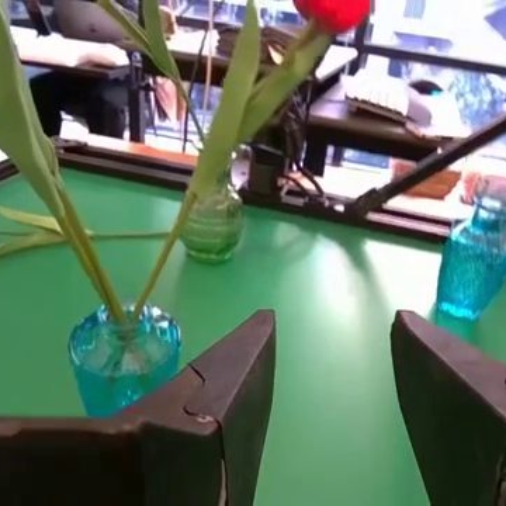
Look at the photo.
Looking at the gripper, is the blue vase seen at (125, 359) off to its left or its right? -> left
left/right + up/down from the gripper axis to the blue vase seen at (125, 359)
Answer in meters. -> left: 0.109 m / down: 0.101 m
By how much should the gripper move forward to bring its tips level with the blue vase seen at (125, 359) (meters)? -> 0.149 m
